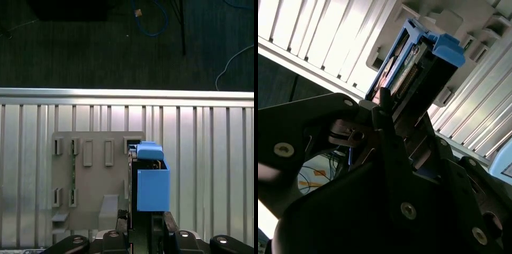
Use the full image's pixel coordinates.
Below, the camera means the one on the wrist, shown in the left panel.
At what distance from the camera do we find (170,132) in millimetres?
481

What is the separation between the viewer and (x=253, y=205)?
477 millimetres

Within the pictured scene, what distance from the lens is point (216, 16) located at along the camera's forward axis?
1.334 metres

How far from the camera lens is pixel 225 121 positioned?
48.4cm

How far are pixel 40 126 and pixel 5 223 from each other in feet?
0.749

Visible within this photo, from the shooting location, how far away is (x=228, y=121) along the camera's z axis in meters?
0.486

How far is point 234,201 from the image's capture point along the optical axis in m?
0.477

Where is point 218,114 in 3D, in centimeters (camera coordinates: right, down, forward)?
(21.6, -3.0, 48.5)

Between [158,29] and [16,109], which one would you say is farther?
[158,29]

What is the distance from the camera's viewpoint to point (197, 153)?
0.480 metres

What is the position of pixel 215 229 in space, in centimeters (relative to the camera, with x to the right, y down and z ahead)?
(20.6, 23.7, 47.3)

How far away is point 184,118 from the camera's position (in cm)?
48.3

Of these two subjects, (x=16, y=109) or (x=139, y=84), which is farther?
(x=139, y=84)

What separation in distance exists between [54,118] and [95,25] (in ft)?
3.416

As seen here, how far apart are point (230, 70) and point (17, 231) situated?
138.3 centimetres

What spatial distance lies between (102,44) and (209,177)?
109.9 cm
